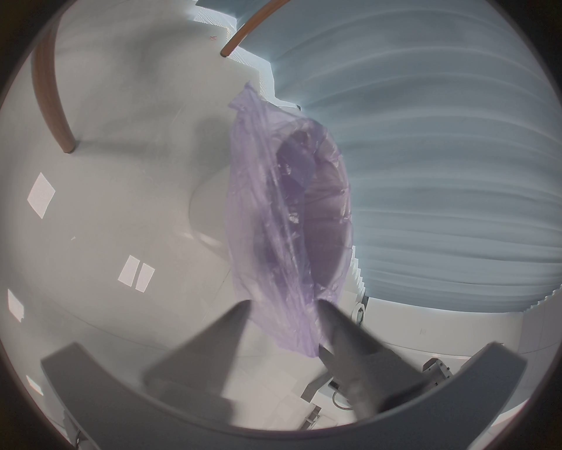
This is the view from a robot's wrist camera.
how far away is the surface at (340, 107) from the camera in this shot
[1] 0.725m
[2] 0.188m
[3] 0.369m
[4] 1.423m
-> 3
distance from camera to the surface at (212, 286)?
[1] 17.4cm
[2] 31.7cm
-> 2
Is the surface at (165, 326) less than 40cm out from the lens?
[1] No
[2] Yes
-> 2
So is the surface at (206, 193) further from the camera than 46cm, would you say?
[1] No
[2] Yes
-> 1
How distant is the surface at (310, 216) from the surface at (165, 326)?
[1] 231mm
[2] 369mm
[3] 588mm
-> 2
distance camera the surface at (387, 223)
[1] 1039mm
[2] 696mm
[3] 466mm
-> 2
